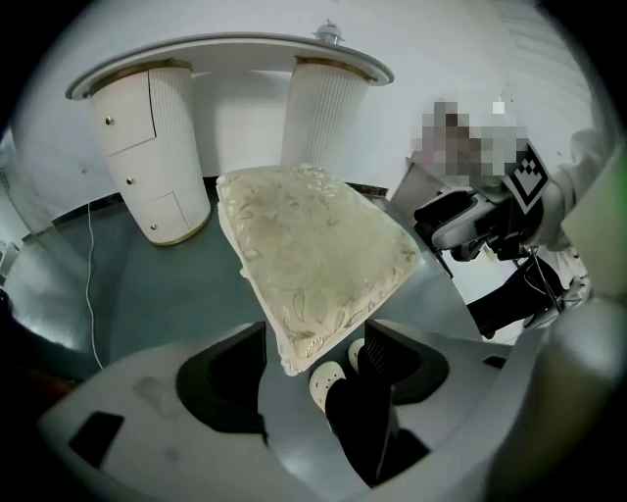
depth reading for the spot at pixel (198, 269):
522 mm
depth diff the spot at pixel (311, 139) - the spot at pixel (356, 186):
-739 mm
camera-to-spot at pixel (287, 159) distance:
545 mm
